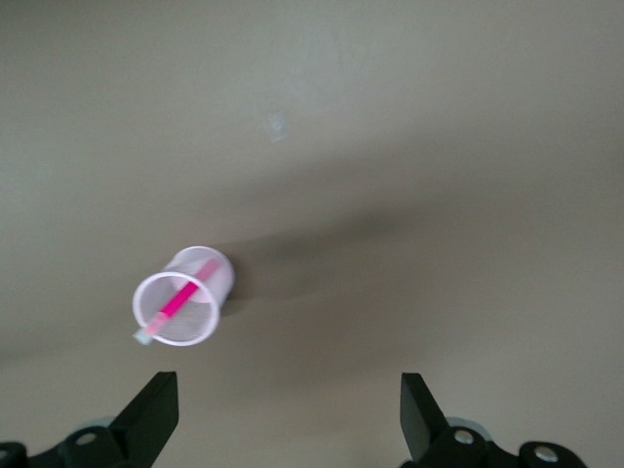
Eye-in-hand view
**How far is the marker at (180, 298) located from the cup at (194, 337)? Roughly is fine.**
About 5 centimetres apart.

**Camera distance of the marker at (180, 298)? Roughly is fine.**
Maybe 43 centimetres.

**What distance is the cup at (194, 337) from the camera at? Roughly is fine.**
The cup at (194, 337) sits about 42 centimetres away.

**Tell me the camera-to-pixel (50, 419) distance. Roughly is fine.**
Pixel (50, 419) sits about 58 centimetres away.

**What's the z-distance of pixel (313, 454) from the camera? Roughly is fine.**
Approximately 60 centimetres.

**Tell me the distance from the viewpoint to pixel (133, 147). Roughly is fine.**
The depth is 45 centimetres.

